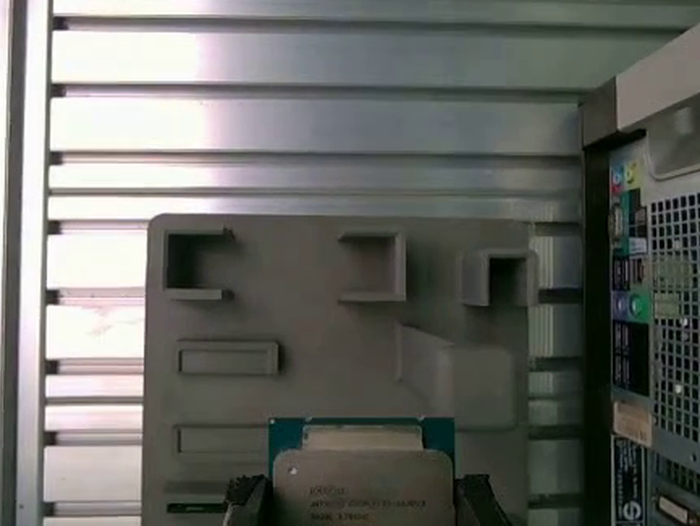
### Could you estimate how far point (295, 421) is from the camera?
Estimated at 153 millimeters.

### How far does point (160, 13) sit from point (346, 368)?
Straight line: 232 millimeters.

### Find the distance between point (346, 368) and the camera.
Close to 363 millimeters.

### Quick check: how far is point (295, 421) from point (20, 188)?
My estimate is 282 millimeters.

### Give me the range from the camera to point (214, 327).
Around 358 millimeters.

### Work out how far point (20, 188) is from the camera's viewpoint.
It's roughly 358 millimeters from the lens.

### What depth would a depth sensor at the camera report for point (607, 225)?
Around 365 millimeters.

